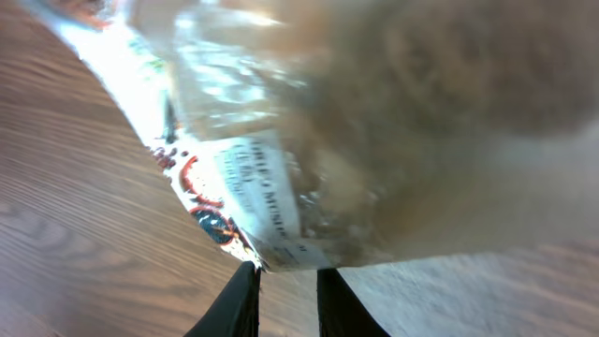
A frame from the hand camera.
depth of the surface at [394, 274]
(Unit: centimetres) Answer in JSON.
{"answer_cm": 11.0}
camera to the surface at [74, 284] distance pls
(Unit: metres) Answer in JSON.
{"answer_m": 0.227}
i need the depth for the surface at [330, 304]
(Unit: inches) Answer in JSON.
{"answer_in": 2.7}
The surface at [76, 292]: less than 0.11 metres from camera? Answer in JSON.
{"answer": false}
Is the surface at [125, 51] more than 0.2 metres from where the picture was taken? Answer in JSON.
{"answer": false}
